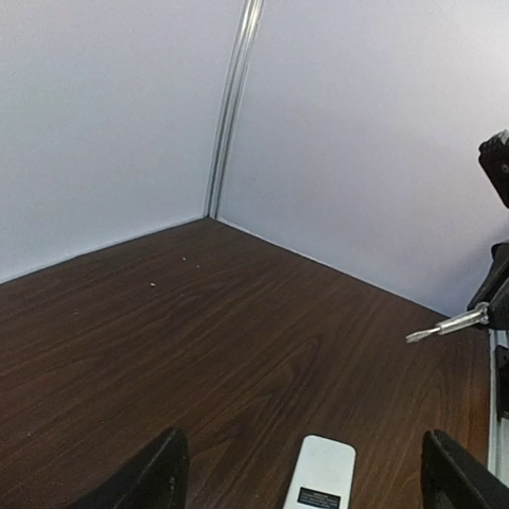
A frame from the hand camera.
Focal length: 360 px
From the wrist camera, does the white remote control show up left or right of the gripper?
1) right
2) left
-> 1)
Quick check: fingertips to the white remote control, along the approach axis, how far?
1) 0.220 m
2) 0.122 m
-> 2)
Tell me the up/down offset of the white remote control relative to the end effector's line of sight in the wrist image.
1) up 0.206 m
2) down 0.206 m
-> 2)
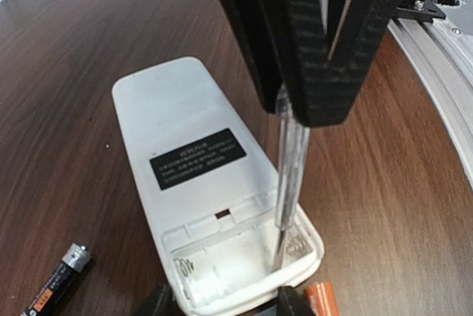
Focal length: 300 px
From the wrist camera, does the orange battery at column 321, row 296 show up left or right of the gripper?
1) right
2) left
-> 1)
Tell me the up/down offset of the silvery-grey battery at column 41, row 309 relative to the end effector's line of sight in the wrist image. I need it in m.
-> down 0.008 m
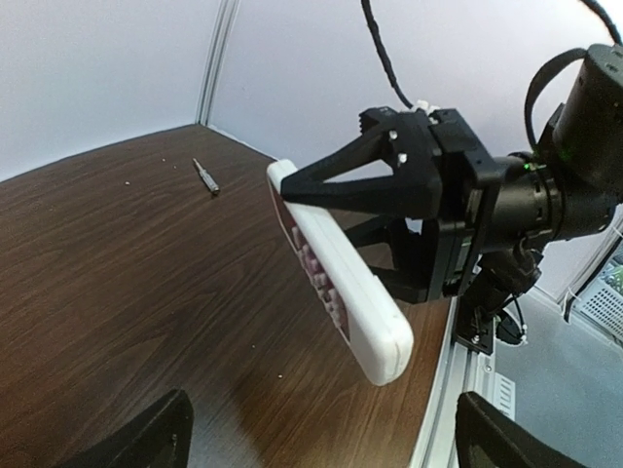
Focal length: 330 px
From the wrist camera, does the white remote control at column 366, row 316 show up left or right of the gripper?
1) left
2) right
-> 2)
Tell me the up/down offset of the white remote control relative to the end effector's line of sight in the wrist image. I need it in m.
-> up 0.012 m
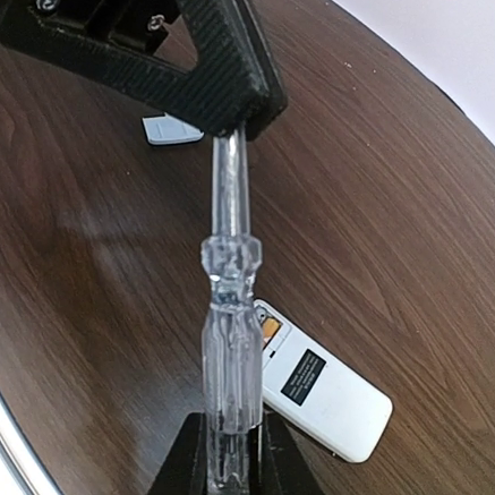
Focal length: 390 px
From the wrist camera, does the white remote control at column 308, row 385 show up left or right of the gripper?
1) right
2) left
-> 1)
